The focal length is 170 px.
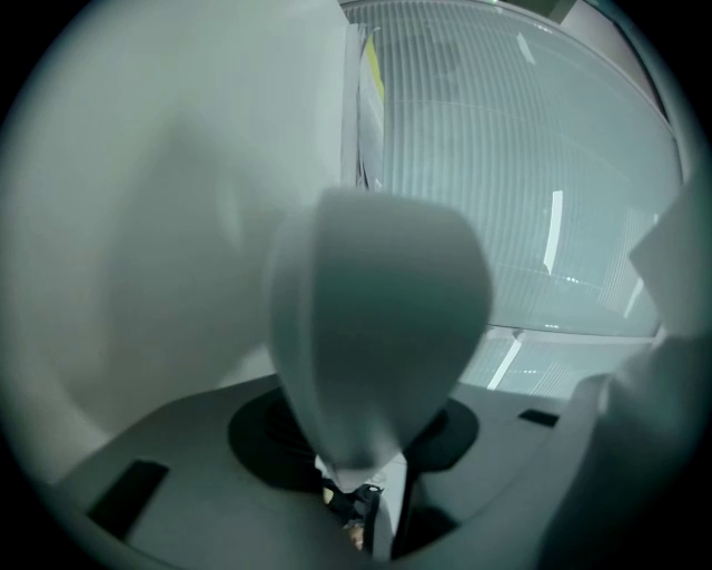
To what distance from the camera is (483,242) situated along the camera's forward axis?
31.2cm
